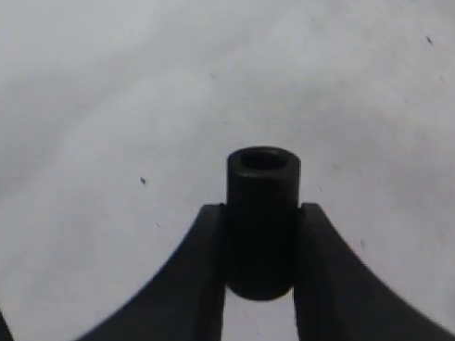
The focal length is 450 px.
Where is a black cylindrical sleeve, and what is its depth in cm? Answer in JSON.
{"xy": [262, 189], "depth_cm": 10.1}
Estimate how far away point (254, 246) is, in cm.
10.4
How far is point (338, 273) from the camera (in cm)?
8.2
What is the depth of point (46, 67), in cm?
33.6
